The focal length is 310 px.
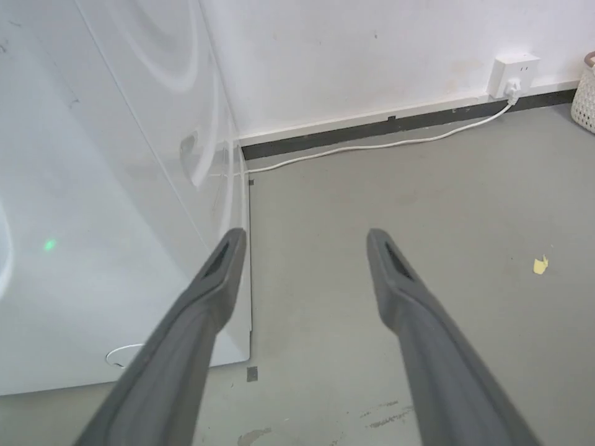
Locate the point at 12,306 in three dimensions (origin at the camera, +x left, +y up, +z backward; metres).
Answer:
(0.259, -0.076, -0.268)

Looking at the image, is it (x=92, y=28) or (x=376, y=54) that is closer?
(x=92, y=28)

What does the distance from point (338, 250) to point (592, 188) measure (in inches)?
21.12

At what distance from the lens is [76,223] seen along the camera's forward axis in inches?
8.15

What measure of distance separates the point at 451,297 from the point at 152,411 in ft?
1.73

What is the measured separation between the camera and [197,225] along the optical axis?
305mm

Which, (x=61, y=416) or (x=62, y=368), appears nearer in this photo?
(x=62, y=368)

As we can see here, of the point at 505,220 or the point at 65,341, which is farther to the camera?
the point at 505,220

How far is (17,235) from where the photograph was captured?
0.680 ft

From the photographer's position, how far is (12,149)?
16.2 centimetres

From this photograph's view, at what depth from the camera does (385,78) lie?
0.69m

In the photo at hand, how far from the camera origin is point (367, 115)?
0.75 metres

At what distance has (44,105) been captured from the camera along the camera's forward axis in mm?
148

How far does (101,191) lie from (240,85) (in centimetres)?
57.2

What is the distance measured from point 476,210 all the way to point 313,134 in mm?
414

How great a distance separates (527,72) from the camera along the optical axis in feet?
2.28

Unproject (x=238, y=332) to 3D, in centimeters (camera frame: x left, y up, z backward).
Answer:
(7.8, -14.5, -40.4)

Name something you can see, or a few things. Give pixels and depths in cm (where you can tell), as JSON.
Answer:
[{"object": "cable", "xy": [399, 144]}, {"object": "socket", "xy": [514, 69], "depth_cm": 68.5}]
